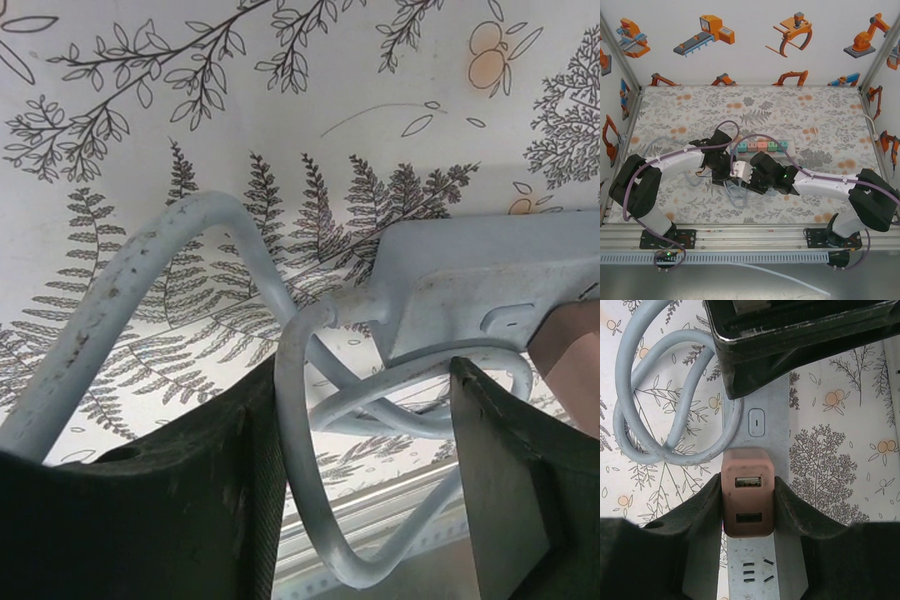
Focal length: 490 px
(1) how much left or right till im lined up with the plug near (598, 375)
Give it in millimeters.
Solution: right 66 mm
(2) how far r the fingers from the strip near (573, 270)
Give it in millimeters.
Solution: 67 mm
